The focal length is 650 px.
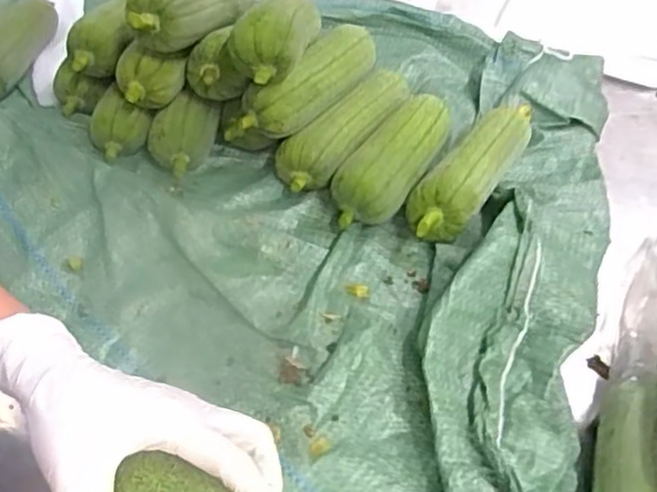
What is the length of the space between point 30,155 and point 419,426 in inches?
17.74

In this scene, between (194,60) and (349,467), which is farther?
(194,60)

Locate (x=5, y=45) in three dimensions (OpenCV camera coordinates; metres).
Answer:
(-0.384, -0.240, 0.719)

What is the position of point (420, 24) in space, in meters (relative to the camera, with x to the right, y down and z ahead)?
(0.110, -0.274, 0.820)

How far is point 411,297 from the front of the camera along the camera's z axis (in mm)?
592

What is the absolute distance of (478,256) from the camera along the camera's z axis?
55.9 cm

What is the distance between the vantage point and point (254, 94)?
1.970ft

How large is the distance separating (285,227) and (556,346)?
0.828 feet

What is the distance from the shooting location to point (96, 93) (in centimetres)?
67.0

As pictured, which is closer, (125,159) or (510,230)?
(510,230)

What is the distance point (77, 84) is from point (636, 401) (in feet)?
1.89

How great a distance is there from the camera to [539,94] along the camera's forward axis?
0.74 meters

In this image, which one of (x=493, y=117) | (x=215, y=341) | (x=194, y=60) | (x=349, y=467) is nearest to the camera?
(x=349, y=467)

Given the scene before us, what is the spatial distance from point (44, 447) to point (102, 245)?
0.991 feet

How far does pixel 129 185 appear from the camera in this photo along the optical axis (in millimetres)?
601

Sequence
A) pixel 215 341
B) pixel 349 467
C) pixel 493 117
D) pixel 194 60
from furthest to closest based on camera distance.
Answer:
pixel 493 117 → pixel 194 60 → pixel 215 341 → pixel 349 467

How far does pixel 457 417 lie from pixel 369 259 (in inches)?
6.69

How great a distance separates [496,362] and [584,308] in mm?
95

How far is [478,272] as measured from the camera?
1.817 feet

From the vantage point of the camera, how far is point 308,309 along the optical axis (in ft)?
1.81

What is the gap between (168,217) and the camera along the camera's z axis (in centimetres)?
59.0

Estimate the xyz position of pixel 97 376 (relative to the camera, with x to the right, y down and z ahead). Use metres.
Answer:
(-0.119, 0.067, 0.322)
